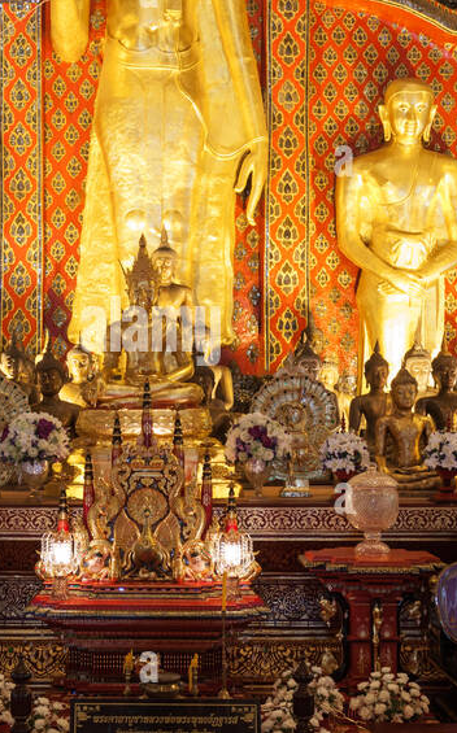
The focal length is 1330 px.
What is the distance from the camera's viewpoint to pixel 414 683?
586 cm

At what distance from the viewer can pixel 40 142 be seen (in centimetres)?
1016

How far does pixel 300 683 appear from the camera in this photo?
4624 mm

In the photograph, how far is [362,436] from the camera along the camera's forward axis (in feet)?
25.8

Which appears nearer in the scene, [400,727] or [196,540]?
[400,727]

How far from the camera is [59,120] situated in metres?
10.4

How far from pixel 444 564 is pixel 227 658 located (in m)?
1.32

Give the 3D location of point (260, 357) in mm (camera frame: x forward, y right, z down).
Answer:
(10011, 236, -67)

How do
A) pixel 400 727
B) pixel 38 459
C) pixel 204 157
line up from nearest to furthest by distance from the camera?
pixel 400 727 < pixel 38 459 < pixel 204 157

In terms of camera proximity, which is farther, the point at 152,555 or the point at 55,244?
the point at 55,244

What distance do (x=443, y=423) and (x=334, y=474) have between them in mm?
1259

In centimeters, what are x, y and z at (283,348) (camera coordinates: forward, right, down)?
(1001, 41, -14)

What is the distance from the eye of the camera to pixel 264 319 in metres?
10.0

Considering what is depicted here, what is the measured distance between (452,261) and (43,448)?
3.98m

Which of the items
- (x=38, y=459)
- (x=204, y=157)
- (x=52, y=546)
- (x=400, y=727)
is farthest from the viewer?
(x=204, y=157)

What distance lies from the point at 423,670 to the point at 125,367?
9.98 ft

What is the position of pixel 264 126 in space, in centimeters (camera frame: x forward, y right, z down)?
(982, 26, -176)

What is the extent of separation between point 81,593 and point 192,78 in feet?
17.3

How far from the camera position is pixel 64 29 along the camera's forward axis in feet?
32.8

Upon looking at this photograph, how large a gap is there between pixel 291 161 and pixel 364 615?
493 cm

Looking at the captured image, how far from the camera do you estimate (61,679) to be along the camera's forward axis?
6.15 metres

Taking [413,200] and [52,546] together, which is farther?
[413,200]

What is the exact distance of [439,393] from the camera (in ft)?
28.2
